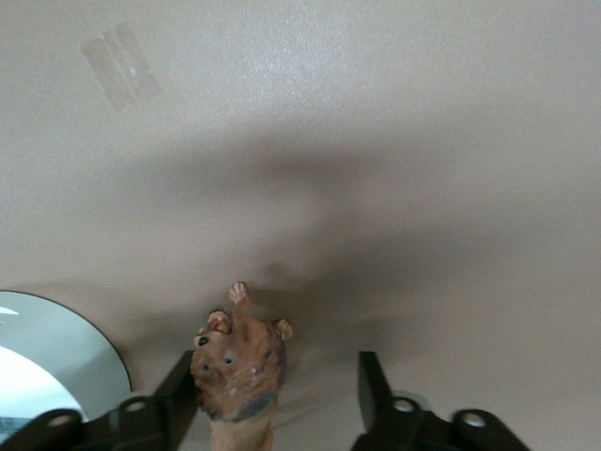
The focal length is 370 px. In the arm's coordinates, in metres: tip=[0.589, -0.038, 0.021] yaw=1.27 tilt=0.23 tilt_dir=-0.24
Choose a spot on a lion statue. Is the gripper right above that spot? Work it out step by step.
Lion statue: pixel (239, 371)
Where the gripper would land: (280, 367)
Gap right in the picture ≈ -0.011 m
Gap up in the picture ≈ 0.026 m
Picture right, in the arm's axes = (cos(yaw), sin(yaw)) = (cos(1.27), sin(1.27)) = (0.296, 0.955)
Picture up, in the arm's axes = (-sin(yaw), cos(yaw)) = (-0.955, 0.296)
Move = gap right × picture right + gap up × picture up = -0.011 × (0.296, 0.955) + 0.026 × (-0.955, 0.296) = (-0.028, -0.003) m
Goal = tip + move = (0.589, -0.038) + (-0.028, -0.003) = (0.561, -0.041) m
Distance to move = √((-0.028)² + (-0.003)²) = 0.028 m
Lined up (within 0.02 m)? 0.028 ≥ 0.02, so no
